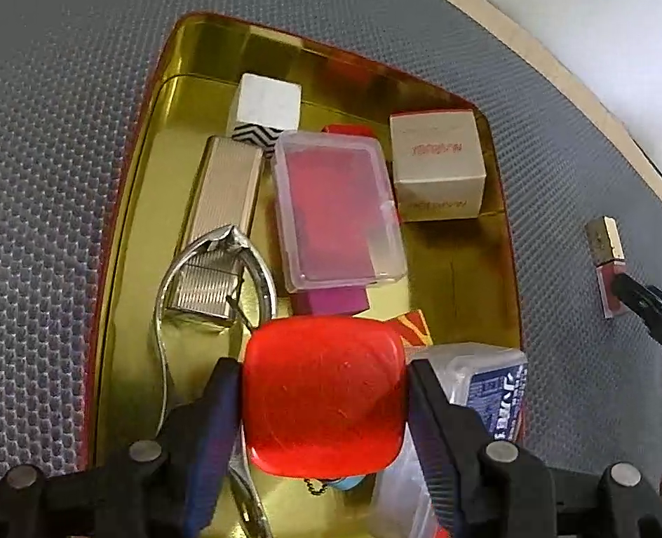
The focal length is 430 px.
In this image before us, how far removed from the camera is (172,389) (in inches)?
6.81

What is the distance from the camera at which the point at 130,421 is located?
0.534 feet

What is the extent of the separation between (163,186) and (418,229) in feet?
0.465

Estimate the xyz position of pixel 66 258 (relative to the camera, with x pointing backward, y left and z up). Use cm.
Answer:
(-16.7, 11.9, 0.4)

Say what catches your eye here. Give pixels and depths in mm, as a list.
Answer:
- red case [325, 395]: 108 mm
- tin [502, 253]: 211 mm

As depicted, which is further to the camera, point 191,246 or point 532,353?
point 532,353

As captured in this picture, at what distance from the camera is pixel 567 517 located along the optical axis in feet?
0.209

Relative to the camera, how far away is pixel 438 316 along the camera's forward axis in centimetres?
23.4

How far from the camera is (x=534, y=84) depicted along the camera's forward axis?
0.372m

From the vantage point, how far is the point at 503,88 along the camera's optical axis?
0.343 meters

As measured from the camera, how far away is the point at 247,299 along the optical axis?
0.182 meters

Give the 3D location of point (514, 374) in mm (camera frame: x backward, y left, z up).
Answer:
(-155, -72, -42)

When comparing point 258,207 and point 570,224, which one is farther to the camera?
point 570,224

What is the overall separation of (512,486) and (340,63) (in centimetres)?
21.2

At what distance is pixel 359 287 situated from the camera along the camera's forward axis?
0.197 meters

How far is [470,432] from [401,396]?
2.7 centimetres

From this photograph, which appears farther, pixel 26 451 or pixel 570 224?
pixel 570 224

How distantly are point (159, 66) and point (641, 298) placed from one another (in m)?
0.360
